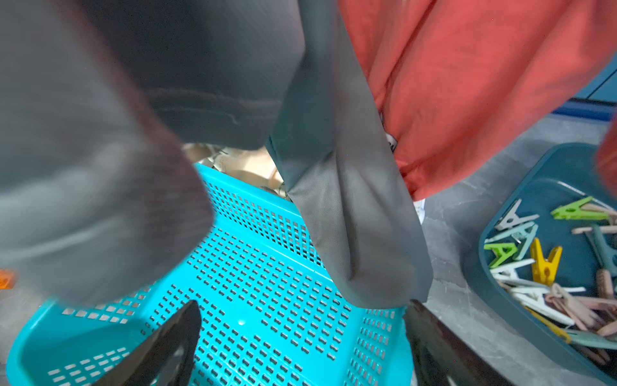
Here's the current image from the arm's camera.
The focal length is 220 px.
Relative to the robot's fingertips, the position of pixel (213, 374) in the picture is lower.
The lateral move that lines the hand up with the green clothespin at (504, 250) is 10.6 inches to the right.
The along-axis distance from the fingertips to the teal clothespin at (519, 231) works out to 6.8 inches.
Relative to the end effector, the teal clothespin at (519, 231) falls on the right.
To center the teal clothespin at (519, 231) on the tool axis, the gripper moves 11.3 inches to the right and 3.4 inches down.
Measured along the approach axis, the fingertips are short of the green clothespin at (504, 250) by 6.4 inches.
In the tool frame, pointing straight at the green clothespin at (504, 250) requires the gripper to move down.
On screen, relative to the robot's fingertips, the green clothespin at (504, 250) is higher.
